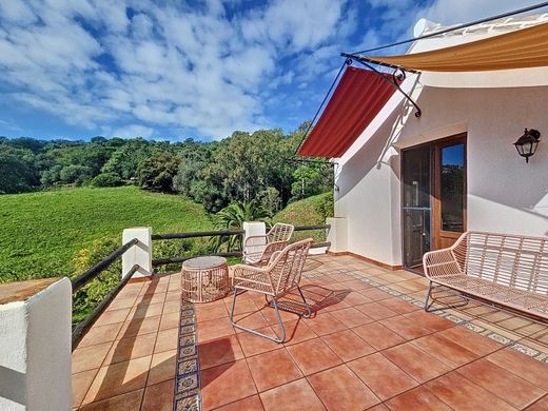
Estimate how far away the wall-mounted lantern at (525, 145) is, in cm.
267.7
